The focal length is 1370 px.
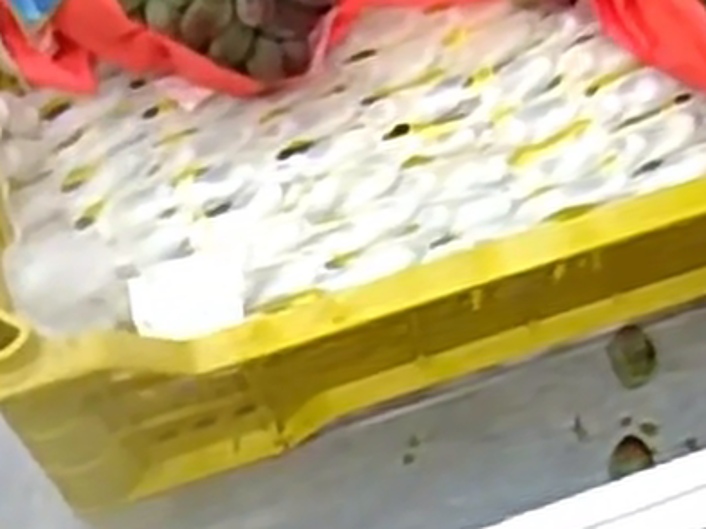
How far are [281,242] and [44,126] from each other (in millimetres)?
124

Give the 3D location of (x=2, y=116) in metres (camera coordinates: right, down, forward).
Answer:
(-0.146, -0.062, 0.573)

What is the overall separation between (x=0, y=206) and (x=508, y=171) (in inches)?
8.22

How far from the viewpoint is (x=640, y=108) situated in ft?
1.913

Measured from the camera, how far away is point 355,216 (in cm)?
57.3

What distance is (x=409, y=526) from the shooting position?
0.569m

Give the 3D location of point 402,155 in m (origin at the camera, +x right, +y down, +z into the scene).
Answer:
(0.021, -0.046, 0.579)

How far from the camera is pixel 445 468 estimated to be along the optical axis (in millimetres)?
579

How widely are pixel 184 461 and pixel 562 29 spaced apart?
25.0 cm

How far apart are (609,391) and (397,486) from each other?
98 mm

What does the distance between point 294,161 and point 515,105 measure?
0.100 metres

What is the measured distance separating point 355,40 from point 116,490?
0.223 meters

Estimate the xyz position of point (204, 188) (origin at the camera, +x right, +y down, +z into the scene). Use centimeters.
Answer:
(-6.3, -3.3, 58.8)

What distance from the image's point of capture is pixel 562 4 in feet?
1.995

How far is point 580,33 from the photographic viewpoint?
60.5 centimetres

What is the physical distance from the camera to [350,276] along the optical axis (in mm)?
560

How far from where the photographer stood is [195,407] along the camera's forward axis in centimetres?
55.1

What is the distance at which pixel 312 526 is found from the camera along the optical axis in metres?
0.568
